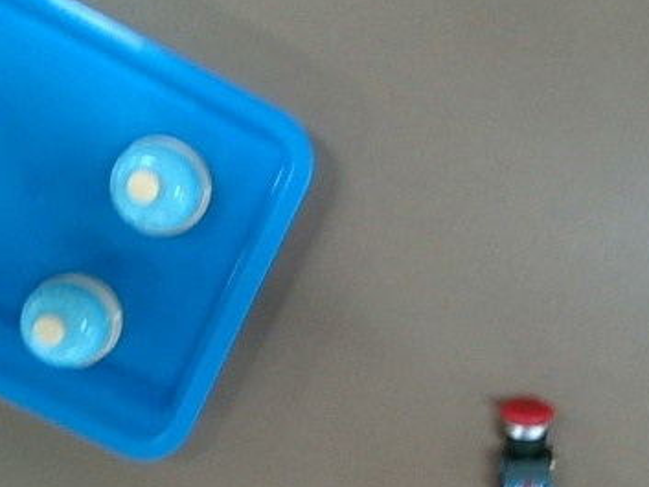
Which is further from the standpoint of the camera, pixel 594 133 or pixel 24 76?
pixel 24 76

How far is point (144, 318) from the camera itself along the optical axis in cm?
53.0

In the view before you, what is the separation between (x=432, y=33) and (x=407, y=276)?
16.5 centimetres

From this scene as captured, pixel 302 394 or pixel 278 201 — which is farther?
pixel 302 394

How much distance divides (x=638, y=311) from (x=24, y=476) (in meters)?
0.474

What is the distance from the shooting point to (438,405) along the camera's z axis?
50.7cm

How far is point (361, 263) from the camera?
0.507m

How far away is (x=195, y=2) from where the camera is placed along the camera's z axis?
19.94 inches

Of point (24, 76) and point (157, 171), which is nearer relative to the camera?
point (157, 171)

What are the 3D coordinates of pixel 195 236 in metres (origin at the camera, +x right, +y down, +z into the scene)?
(-0.089, -0.004, 0.519)

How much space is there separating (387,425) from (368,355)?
0.179 ft

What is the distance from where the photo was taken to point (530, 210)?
488mm

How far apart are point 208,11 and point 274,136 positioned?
9.6cm

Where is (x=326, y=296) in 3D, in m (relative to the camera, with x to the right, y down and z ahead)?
(0.002, 0.039, 0.512)

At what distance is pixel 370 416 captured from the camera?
51.5 centimetres

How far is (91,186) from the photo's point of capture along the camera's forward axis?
526 millimetres

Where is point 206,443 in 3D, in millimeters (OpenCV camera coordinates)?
(-87, 150, 533)

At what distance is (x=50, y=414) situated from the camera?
517 millimetres

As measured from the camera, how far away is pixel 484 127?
48.8cm

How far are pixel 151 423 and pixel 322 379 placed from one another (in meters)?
0.126

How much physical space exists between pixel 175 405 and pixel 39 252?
0.146 metres
